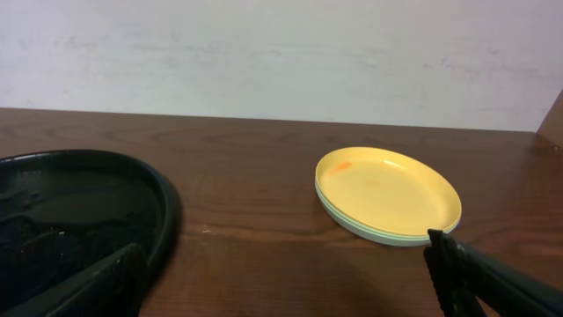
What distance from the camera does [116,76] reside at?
581 mm

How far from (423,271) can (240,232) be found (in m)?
0.201

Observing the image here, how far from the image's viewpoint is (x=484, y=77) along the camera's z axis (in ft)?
1.836

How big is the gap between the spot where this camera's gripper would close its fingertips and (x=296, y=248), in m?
0.230

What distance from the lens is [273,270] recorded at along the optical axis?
0.288 metres

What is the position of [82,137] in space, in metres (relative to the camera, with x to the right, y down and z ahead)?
(-0.358, -0.036, 0.515)

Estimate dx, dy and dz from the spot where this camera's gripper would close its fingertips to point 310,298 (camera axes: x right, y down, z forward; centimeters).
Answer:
(3.0, 9.6, 16.9)

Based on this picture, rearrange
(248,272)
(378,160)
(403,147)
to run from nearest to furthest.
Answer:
1. (248,272)
2. (378,160)
3. (403,147)

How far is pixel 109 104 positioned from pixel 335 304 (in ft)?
1.971

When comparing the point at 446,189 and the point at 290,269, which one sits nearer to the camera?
the point at 290,269

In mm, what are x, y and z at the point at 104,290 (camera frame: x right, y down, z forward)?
(-46, 35, 74)

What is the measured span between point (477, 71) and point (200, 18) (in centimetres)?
54.2

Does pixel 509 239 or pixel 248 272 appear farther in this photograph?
pixel 509 239

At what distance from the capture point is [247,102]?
1.974 ft

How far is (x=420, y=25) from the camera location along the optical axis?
51.7 cm

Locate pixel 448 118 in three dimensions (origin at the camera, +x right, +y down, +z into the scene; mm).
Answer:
(362, -83, 607)

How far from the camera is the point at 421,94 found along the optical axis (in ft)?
1.910

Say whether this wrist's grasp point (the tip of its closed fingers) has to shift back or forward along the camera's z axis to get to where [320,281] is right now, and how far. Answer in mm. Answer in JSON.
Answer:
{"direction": "forward", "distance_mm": 185}

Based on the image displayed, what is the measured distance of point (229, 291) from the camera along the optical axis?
267mm

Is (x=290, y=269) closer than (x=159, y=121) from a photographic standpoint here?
Yes

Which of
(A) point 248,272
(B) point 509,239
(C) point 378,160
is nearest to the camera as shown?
(A) point 248,272

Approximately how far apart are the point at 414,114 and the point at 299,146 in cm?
27.6

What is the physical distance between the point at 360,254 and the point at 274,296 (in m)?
0.105

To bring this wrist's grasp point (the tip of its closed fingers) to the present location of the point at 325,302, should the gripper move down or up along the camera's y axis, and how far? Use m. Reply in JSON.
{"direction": "down", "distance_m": 0.098}

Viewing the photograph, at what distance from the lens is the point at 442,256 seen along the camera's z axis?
0.284 feet

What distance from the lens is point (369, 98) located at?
590mm

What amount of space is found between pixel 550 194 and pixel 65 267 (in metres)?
0.632
